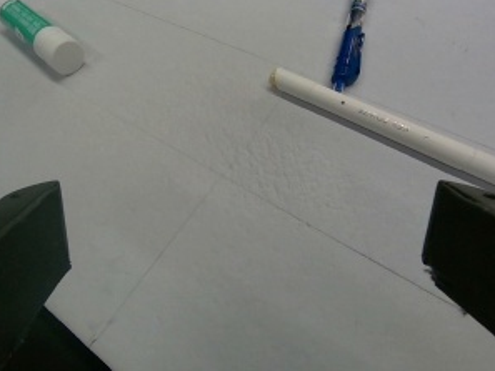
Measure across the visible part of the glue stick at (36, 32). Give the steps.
Real size ≈ 2.0 cm
Edges: (28, 44), (45, 22)
Apparent size = √((45 − 28)² + (44 − 22)²) = 28 px
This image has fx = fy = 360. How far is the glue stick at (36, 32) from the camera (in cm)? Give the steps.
Depth = focal length × real size / apparent size = 360 × 2.0 / 28 = 25.7 cm
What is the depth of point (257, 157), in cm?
21.2
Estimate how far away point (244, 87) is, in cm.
24.0
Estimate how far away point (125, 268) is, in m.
0.19
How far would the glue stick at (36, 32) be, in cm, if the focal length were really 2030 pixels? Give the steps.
Depth = focal length × real size / apparent size = 2030 × 2.0 / 28 = 145.0 cm
